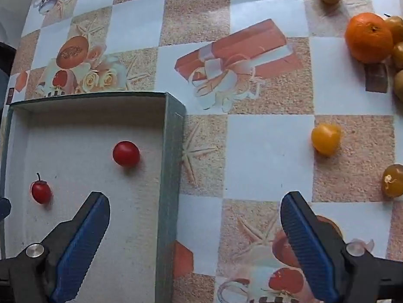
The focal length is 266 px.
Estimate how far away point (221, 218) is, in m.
0.191
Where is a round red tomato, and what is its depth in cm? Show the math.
Pixel: (126, 153)
Endpoints: (115, 144), (137, 164)
Size in pixels = √((137 − 115)² + (164 − 144)²) = 30 px
True size ≈ 2.4 cm
Distance from the camera = focal length × true size ÷ size in pixels = 266 × 2.4 ÷ 30 = 21.3 cm
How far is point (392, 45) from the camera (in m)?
0.146
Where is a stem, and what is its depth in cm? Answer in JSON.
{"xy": [39, 178], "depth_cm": 25.2}
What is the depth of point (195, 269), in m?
0.190
